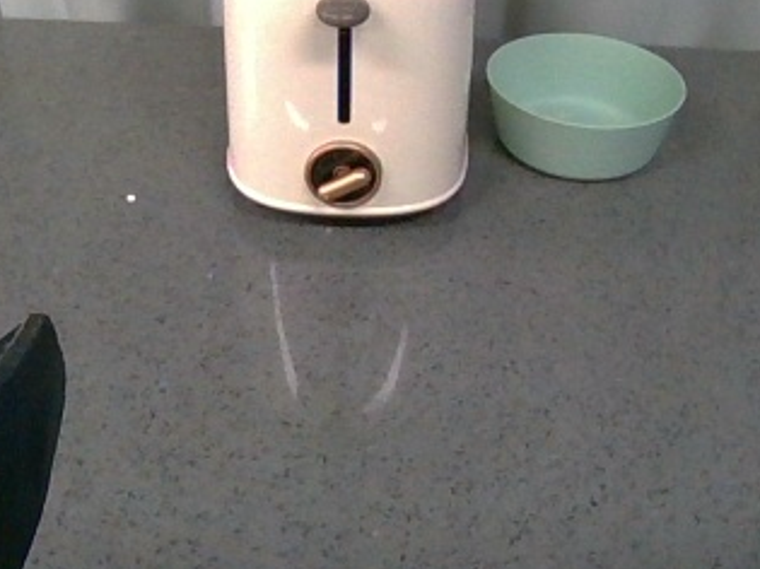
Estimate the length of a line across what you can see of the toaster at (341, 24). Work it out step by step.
True size ≈ 12.2 cm
Endpoints: (225, 24), (471, 24)
Size in the image = 471 − 225 = 246 px
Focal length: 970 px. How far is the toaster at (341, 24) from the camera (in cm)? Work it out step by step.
Depth = focal length × true size / size in the image = 970 × 12.2 / 246 = 48.1 cm
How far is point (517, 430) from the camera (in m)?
0.410
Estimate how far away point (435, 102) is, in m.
0.486
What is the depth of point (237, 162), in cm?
52.5
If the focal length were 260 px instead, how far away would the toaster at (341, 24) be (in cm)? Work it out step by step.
Depth = focal length × true size / size in the image = 260 × 12.2 / 246 = 12.9 cm
